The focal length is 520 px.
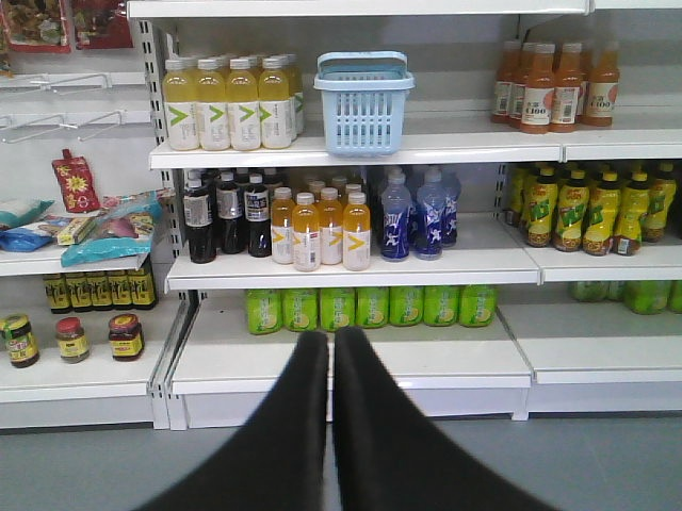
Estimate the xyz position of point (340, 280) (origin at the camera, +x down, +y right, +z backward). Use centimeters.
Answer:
(9.8, 2.7, -114.6)

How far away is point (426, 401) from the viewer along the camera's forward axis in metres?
1.263

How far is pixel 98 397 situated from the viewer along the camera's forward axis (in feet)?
4.223

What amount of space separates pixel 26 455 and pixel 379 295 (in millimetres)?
935

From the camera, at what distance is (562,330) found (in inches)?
56.86

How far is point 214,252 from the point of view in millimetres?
1229

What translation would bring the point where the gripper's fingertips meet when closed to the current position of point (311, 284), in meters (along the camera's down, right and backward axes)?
(0.078, -0.037, -1.037)

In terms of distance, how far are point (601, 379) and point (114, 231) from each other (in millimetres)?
1231

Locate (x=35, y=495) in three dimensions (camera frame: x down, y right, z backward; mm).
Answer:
(575, -647, -1169)

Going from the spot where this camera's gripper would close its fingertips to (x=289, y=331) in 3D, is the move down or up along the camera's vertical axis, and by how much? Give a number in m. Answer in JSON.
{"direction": "down", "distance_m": 0.218}

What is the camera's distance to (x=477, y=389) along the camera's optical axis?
1.316 metres

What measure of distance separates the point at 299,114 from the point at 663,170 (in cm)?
91.4

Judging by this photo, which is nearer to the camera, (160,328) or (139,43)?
(139,43)

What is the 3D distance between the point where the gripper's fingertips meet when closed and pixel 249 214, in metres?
1.076

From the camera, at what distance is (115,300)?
157.4 centimetres

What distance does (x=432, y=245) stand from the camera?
4.238 feet

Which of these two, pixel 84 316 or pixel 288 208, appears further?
pixel 84 316

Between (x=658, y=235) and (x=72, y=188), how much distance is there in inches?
61.28

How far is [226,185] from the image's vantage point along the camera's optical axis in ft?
3.827

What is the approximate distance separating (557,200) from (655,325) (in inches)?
19.63

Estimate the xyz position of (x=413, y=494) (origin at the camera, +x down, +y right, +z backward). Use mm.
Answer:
(29, 10, -60)

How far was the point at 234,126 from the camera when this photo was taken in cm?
110.3

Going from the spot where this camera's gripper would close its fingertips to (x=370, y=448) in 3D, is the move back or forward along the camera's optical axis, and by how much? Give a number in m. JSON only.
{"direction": "back", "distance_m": 0.049}

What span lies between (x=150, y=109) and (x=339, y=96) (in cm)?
51.2
